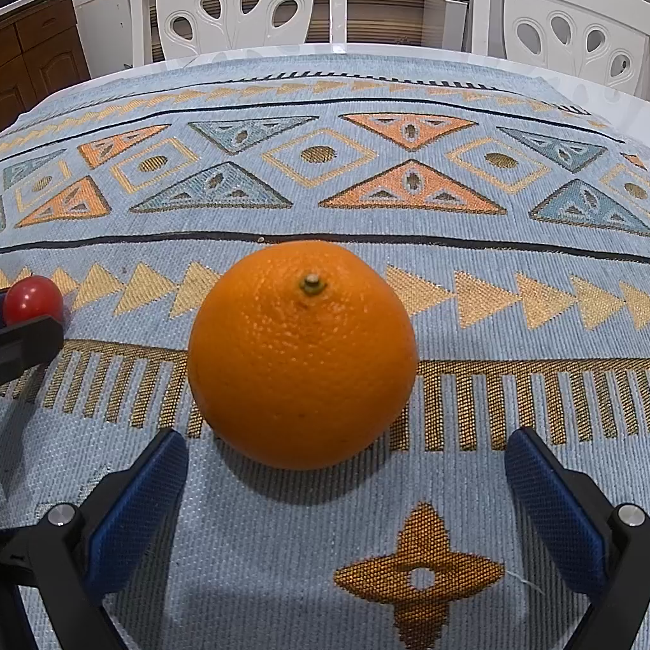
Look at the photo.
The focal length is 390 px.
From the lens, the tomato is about 11.8 cm away.
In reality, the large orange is 5.2 cm wide.
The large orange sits 7.6 cm from the camera.
